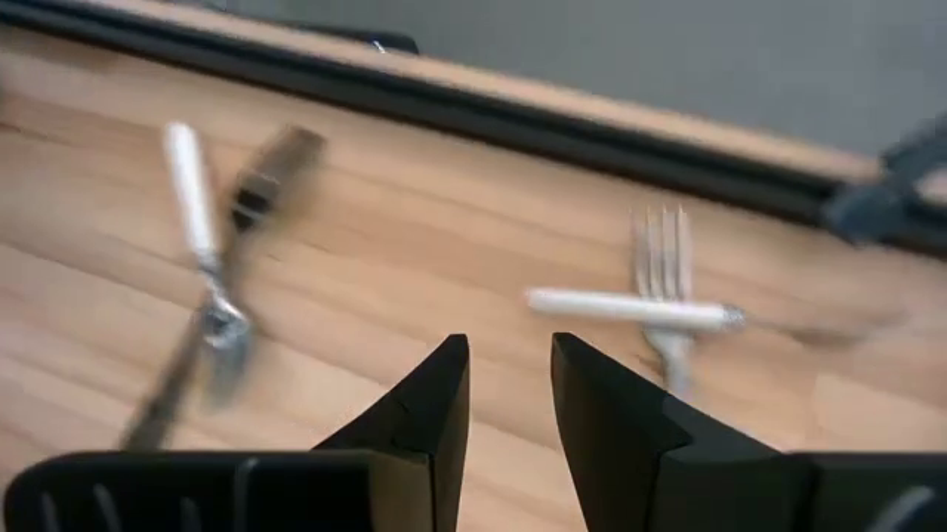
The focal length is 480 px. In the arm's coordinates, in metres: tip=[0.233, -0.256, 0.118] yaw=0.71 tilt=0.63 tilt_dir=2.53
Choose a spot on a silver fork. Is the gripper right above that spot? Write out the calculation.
Silver fork: pixel (662, 235)
Going straight down, the gripper lands at: (538, 369)
Gap right in the image ≈ 0.062 m
Gap up in the image ≈ 0.064 m
Image right, in the arm's axes = (cos(yaw), sin(yaw)) = (cos(0.71), sin(0.71)) = (0.758, 0.652)
Image up, in the arm's axes = (-sin(yaw), cos(yaw)) = (-0.652, 0.758)
Move = gap right · image right + gap up · image up = 0.062 · (0.758, 0.652) + 0.064 · (-0.652, 0.758) = (0.005, 0.089) m
New position = tip + move = (0.233, -0.256) + (0.005, 0.089) = (0.238, -0.167) m
Length of the move = √(0.005² + 0.089²) = 0.089 m
Lined up (within 0.02 m)? 0.089 ≥ 0.02, so no
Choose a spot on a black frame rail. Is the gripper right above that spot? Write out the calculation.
Black frame rail: pixel (771, 189)
Going straight down, the gripper lands at: (538, 369)
Gap right in the image ≈ 0.110 m
Gap up in the image ≈ 0.081 m
Image right, in the arm's axes = (cos(yaw), sin(yaw)) = (cos(0.71), sin(0.71)) = (0.758, 0.652)
Image up, in the arm's axes = (-sin(yaw), cos(yaw)) = (-0.652, 0.758)
Move = gap right · image right + gap up · image up = 0.110 · (0.758, 0.652) + 0.081 · (-0.652, 0.758) = (0.031, 0.133) m
New position = tip + move = (0.233, -0.256) + (0.031, 0.133) = (0.264, -0.123) m
Length of the move = √(0.031² + 0.133²) = 0.137 m
Lined up (within 0.02 m)? 0.137 ≥ 0.02, so no
